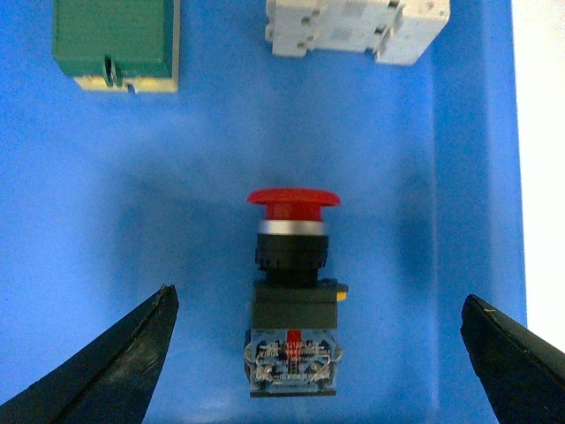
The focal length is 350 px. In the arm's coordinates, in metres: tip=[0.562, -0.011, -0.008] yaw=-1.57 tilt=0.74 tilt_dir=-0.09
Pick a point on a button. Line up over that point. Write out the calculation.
Button: pixel (292, 296)
Going straight down, the gripper lands at: (299, 291)
Error right in the picture ≈ -0.002 m
Error up in the picture ≈ -0.001 m
Picture right, in the arm's axes = (cos(yaw), sin(yaw)) = (cos(-1.57), sin(-1.57)) = (0.001, -1.000)
Picture up, in the arm's axes = (-sin(yaw), cos(yaw)) = (1.000, 0.001)
Move = error right × picture right + error up × picture up = -0.002 × (0.001, -1.000) + (-0.001) × (1.000, 0.001) = (-0.001, 0.002) m
Target = tip + move = (0.562, -0.011) + (-0.001, 0.002) = (0.561, -0.009) m
Distance to move = √((-0.001)² + 0.002²) = 0.002 m
Lined up before the move (within 0.02 m)? 0.002 < 0.02, so yes
